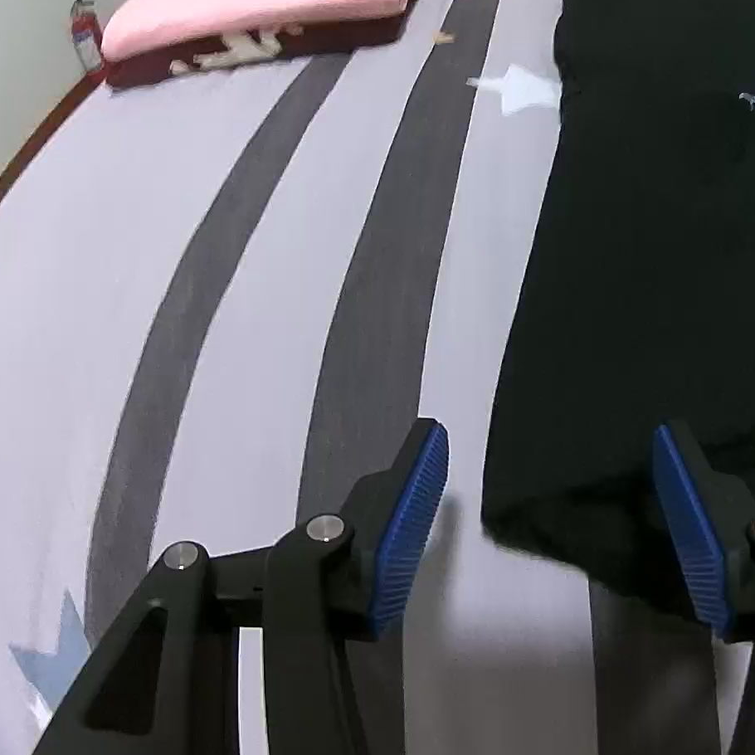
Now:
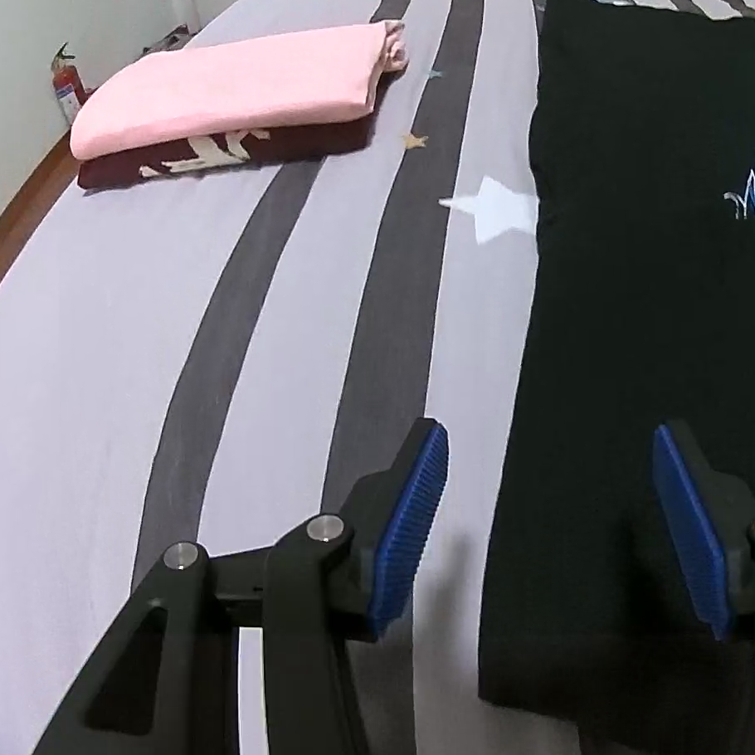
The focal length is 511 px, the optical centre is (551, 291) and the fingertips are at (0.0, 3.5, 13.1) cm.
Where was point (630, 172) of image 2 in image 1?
[649, 68]
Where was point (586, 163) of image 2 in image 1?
[609, 57]
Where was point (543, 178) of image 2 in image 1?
[566, 69]
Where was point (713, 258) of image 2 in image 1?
[729, 135]
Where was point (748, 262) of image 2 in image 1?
out of view
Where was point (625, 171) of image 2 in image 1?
[646, 66]
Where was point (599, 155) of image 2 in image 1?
[620, 53]
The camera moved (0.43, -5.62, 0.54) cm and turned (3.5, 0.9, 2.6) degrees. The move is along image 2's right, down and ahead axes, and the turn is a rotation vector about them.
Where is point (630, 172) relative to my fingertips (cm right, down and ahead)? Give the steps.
Match in image 1: (649, 68)
Lens distortion: too large to triangulate
Depth ≈ 31.1 cm
Right of the camera ≈ 4.9 cm
Down from the camera ≈ -7.4 cm
From the fingertips = (right, down, depth) − fingertips = (4.9, -7.4, 31.1) − (0.0, 3.5, 13.1) = (4.9, -10.9, 18.0) cm
Between the fingers? no
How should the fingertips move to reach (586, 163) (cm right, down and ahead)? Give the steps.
Match in image 1: (609, 57)
Lens distortion: too large to triangulate
Depth ≈ 31.5 cm
Right of the camera ≈ 2.2 cm
Down from the camera ≈ -8.1 cm
From the fingertips = (right, down, depth) − fingertips = (2.2, -8.1, 31.5) − (0.0, 3.5, 13.1) = (2.2, -11.6, 18.4) cm
Between the fingers? no
